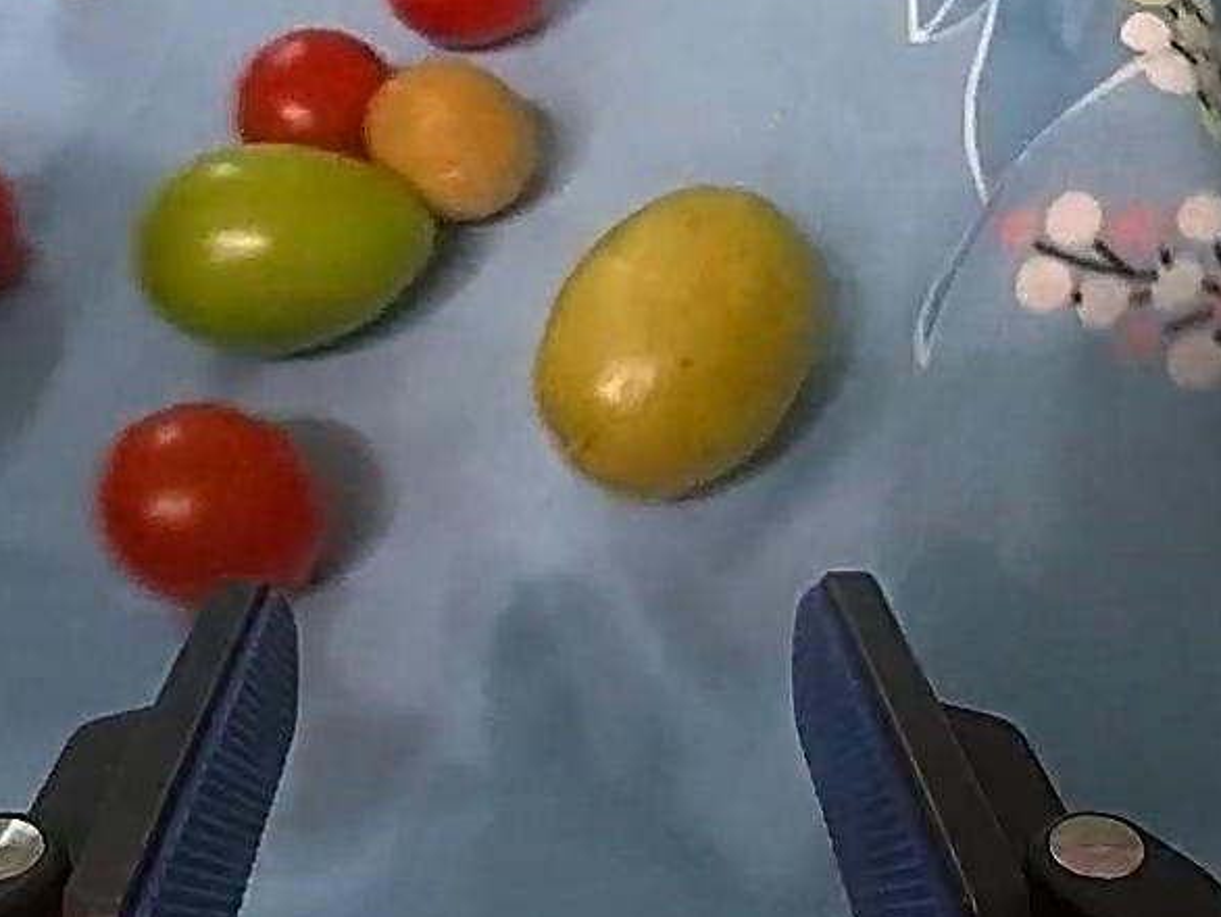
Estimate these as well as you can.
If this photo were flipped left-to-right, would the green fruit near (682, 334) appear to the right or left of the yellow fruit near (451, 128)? left
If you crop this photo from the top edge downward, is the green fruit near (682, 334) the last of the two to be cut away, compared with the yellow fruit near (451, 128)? yes
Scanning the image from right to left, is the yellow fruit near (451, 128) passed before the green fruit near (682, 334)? no
